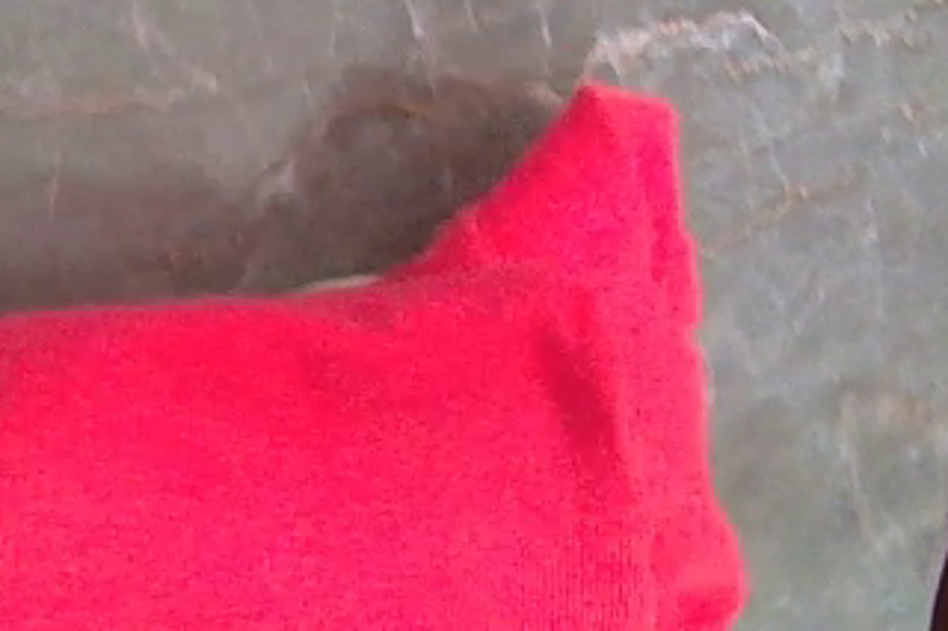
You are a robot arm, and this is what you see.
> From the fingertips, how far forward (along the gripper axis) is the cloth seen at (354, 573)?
About 1 centimeter.
